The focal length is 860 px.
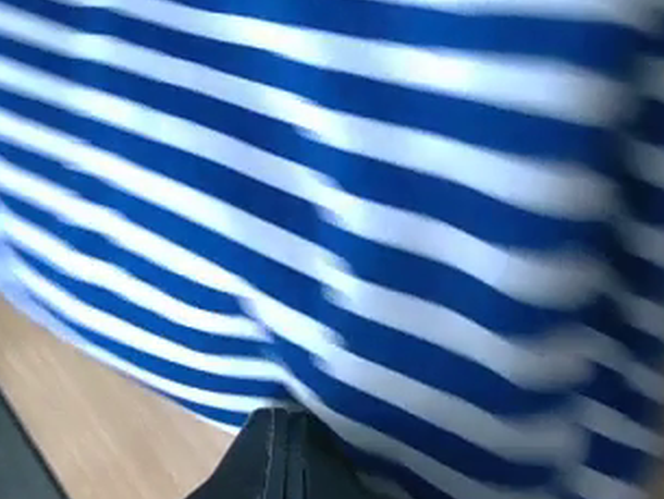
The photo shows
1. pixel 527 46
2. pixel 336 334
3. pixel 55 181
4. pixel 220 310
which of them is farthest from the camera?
pixel 55 181

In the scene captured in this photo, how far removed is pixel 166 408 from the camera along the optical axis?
0.253m

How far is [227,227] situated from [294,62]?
0.030m

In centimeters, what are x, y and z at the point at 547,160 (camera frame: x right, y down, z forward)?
(2.5, -1.0, 9.9)

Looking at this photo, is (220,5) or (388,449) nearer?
(388,449)

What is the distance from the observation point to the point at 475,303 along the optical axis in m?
0.106

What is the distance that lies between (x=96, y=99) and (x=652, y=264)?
10.2cm

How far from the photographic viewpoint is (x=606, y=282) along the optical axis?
0.107 meters

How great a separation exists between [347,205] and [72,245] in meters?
0.070

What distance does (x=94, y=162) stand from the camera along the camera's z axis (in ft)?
0.522

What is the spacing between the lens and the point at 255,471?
107 millimetres

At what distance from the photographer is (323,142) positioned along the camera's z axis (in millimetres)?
122

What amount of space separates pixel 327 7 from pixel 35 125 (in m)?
0.077

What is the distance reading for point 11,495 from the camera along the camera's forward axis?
42.7 centimetres

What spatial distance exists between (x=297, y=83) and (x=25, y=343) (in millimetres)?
267

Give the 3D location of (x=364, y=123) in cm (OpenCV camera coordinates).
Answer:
(0.4, -1.7, 11.6)

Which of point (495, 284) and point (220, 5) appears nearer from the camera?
point (495, 284)

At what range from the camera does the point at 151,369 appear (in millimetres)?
156

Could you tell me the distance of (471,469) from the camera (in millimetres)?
110

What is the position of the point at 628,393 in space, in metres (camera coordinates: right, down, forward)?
(0.039, 0.019, 0.113)

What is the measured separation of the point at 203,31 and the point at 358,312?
0.180ft

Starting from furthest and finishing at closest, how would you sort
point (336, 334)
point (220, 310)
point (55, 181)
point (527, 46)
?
point (55, 181) > point (220, 310) > point (336, 334) > point (527, 46)

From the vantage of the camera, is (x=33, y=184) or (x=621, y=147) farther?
(x=33, y=184)
